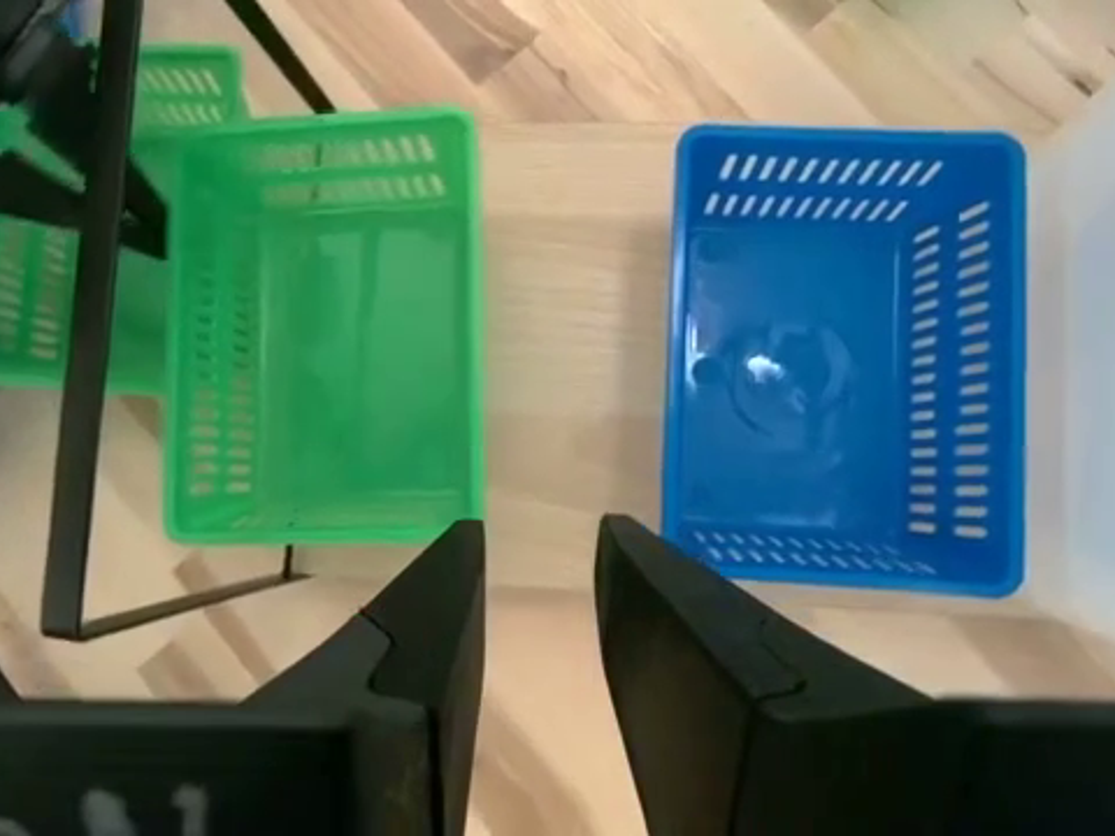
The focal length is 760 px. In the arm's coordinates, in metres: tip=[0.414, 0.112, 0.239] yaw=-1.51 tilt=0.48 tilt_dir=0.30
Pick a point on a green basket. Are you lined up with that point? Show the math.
Green basket: pixel (326, 323)
Where the gripper would land: (558, 520)
Offset right in the image ≈ -0.098 m
Offset up in the image ≈ 0.084 m
Image right, in the arm's axes = (cos(yaw), sin(yaw)) = (cos(-1.51), sin(-1.51)) = (0.061, -0.998)
Image up, in the arm's axes = (-sin(yaw), cos(yaw)) = (0.998, 0.061)
Move = offset right * image right + offset up * image up = -0.098 * (0.061, -0.998) + 0.084 * (0.998, 0.061) = (0.078, 0.103) m
Goal = tip + move = (0.414, 0.112) + (0.078, 0.103) = (0.492, 0.215) m
Length of the move = sqrt(0.078^2 + 0.103^2) = 0.129 m
Lined up (within 0.02 m)? 0.129 >= 0.02, so no
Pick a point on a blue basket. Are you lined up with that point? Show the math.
Blue basket: pixel (844, 384)
Where the gripper would land: (558, 520)
Offset right in the image ≈ 0.115 m
Offset up in the image ≈ 0.054 m
Image right, in the arm's axes = (cos(yaw), sin(yaw)) = (cos(-1.51), sin(-1.51)) = (0.061, -0.998)
Image up, in the arm's axes = (-sin(yaw), cos(yaw)) = (0.998, 0.061)
Move = offset right * image right + offset up * image up = 0.115 * (0.061, -0.998) + 0.054 * (0.998, 0.061) = (0.061, -0.111) m
Goal = tip + move = (0.414, 0.112) + (0.061, -0.111) = (0.475, 0.001) m
Length of the move = sqrt(0.061^2 + (-0.111)^2) = 0.127 m
Lined up (within 0.02 m)? 0.127 >= 0.02, so no
